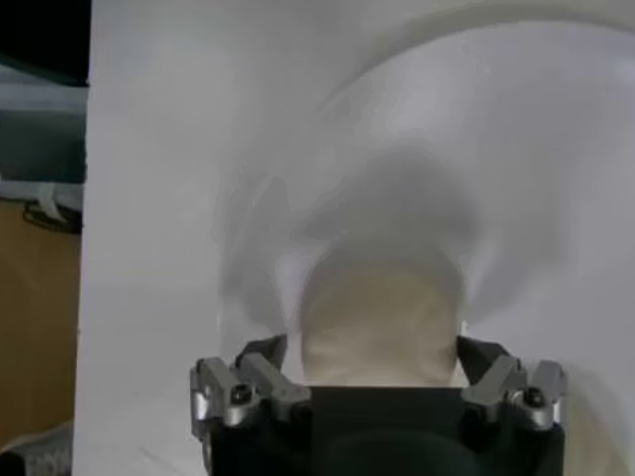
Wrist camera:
Say whether pixel (508, 84) is located less than 6 inches from the camera that shot this. nope
Let me know the depth of pixel (258, 173). I need it in inches. Tell me briefly. Looks like 9.8 inches.
Give the depth of the baozi at (380, 321) relative to the camera. I need it in inches. Tell me briefly. That's 9.7 inches.
